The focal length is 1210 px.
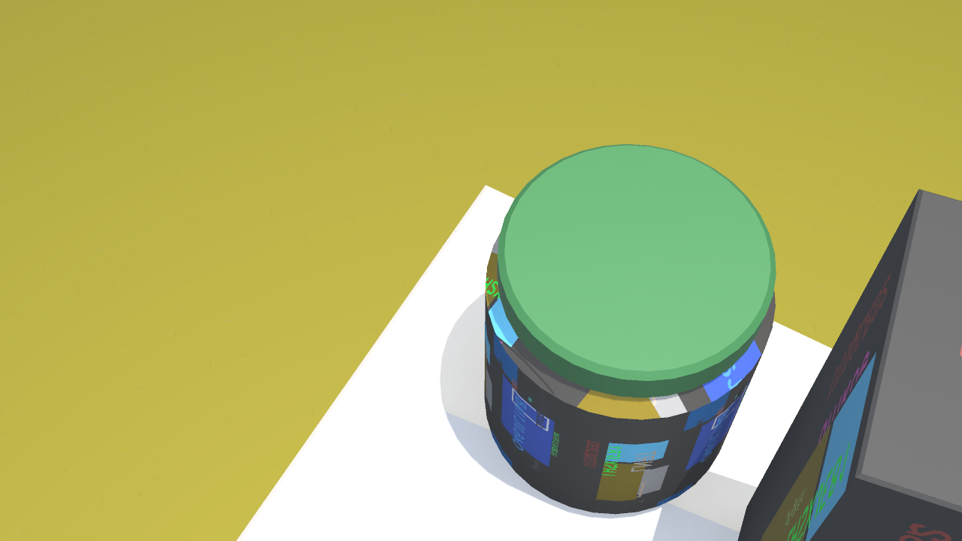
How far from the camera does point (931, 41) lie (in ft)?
4.85

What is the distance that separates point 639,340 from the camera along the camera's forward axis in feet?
1.11

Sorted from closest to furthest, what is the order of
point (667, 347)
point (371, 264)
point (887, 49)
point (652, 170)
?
point (667, 347) < point (652, 170) < point (371, 264) < point (887, 49)

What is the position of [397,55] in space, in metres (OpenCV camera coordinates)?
(-0.102, -0.260, 1.467)

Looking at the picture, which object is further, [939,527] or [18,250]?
[18,250]

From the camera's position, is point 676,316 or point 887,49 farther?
point 887,49

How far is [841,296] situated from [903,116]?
26.7 centimetres

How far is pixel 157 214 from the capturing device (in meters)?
1.35

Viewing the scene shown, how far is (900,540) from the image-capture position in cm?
23.8

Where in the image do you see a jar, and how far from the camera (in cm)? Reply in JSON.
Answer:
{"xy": [624, 324], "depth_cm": 34.0}

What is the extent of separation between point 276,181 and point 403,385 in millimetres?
957

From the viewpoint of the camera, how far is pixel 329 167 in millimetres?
1381

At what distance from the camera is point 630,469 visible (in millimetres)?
380

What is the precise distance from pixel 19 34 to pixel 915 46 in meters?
1.10

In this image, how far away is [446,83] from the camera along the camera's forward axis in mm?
1445

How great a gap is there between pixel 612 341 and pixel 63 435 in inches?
39.21

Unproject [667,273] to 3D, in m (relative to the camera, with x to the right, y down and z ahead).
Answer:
(0.054, 0.001, 0.349)

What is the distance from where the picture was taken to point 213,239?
1331 millimetres
